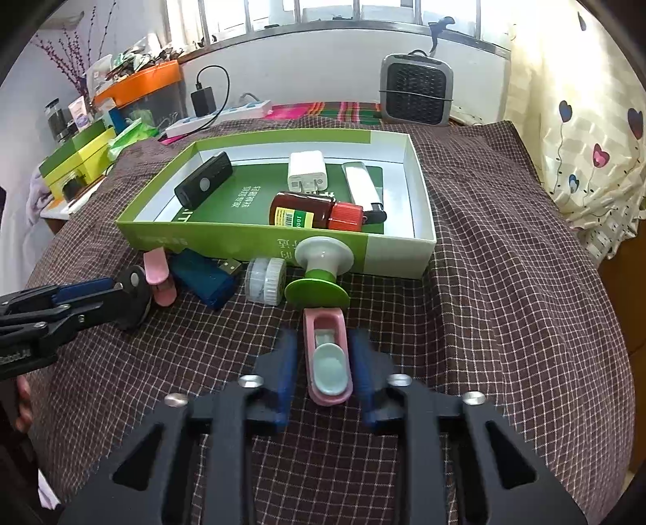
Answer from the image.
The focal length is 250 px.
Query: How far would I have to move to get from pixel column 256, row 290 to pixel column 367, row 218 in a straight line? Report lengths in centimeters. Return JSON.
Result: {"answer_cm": 9.3}
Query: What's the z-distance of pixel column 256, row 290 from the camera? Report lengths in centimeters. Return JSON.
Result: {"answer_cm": 12.8}
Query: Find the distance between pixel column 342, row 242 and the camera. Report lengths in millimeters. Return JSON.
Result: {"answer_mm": 130}
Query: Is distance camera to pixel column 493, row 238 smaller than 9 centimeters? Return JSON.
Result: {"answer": false}
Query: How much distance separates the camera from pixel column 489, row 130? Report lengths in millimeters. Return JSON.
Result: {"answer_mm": 281}
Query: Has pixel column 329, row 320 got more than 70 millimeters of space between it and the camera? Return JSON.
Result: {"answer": true}
